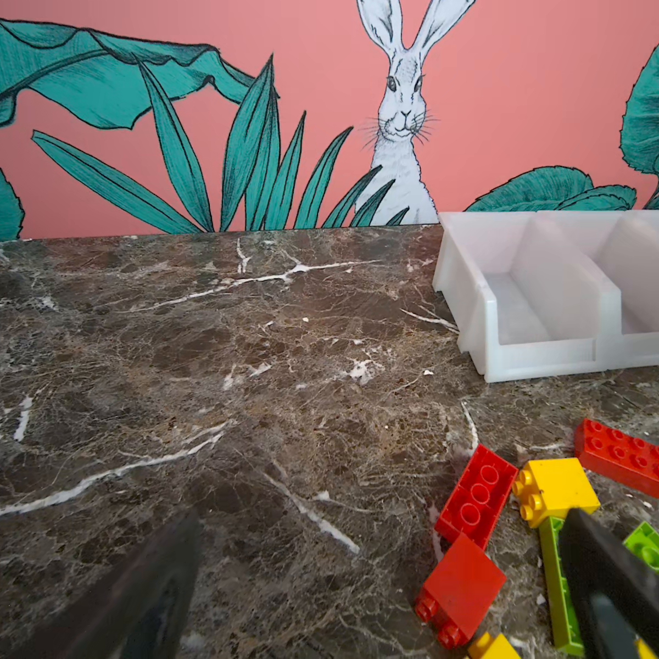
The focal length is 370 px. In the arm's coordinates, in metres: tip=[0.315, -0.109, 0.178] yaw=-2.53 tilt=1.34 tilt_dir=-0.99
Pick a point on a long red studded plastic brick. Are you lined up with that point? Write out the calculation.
Long red studded plastic brick: at (619, 456)
Going straight down, the gripper lands: below the image
Offset right in the image ≈ 0.203 m
Offset up in the image ≈ 0.113 m
Image right, in the arm's axes = (cos(yaw), sin(yaw)) = (cos(-2.53), sin(-2.53)) = (-0.819, -0.574)
Image up, in the arm's axes = (-sin(yaw), cos(yaw)) = (0.574, -0.819)
Move = offset right × image right + offset up × image up = 0.203 × (-0.819, -0.574) + 0.113 × (0.574, -0.819) = (-0.101, -0.209) m
Goal = tip + move = (0.315, -0.109) + (-0.101, -0.209) = (0.214, -0.318) m
Length of the move = √((-0.101)² + (-0.209)²) = 0.232 m
Lined up (within 0.02 m)? 0.232 ≥ 0.02, so no
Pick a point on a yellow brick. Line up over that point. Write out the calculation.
Yellow brick: at (553, 488)
Going straight down, the gripper lands: below the image
Offset right in the image ≈ 0.133 m
Offset up in the image ≈ 0.081 m
Image right, in the arm's axes = (cos(yaw), sin(yaw)) = (cos(-2.53), sin(-2.53)) = (-0.819, -0.574)
Image up, in the arm's axes = (-sin(yaw), cos(yaw)) = (0.574, -0.819)
Move = offset right × image right + offset up × image up = 0.133 × (-0.819, -0.574) + 0.081 × (0.574, -0.819) = (-0.062, -0.143) m
Goal = tip + move = (0.315, -0.109) + (-0.062, -0.143) = (0.253, -0.252) m
Length of the move = √((-0.062)² + (-0.143)²) = 0.156 m
Lined up before the move (within 0.02 m)? 0.156 ≥ 0.02, so no
